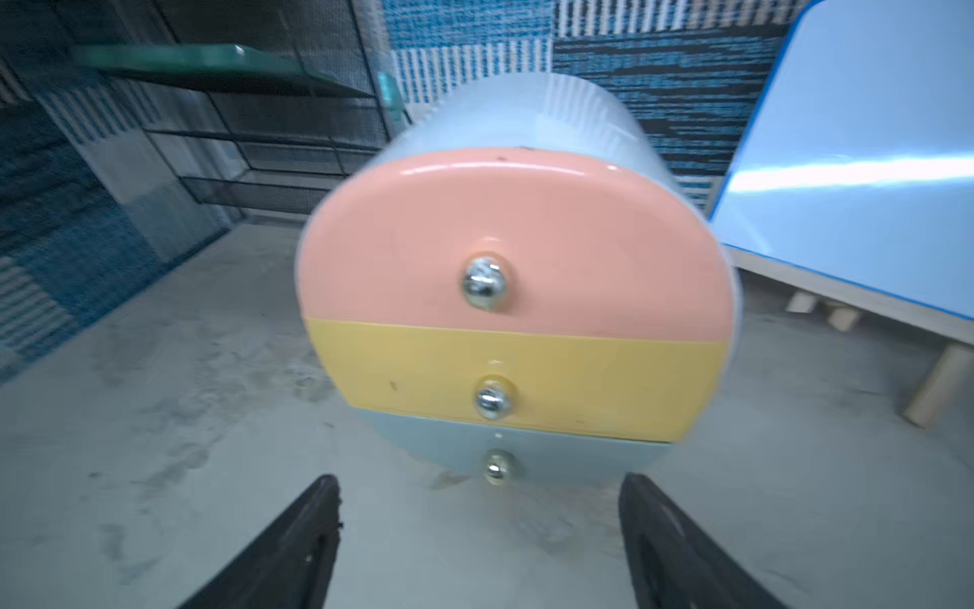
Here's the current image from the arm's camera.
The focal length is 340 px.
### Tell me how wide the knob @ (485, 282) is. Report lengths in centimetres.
~1.7 cm

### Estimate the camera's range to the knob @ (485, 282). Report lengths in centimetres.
~12.6 cm

